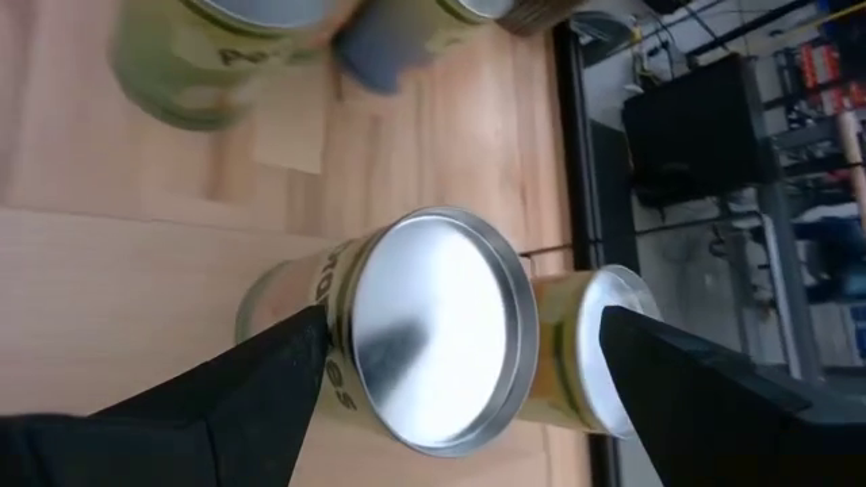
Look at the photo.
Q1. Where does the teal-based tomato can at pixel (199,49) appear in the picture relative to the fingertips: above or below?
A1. above

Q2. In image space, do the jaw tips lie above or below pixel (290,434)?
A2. above

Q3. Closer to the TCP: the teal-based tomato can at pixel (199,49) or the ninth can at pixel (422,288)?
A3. the ninth can

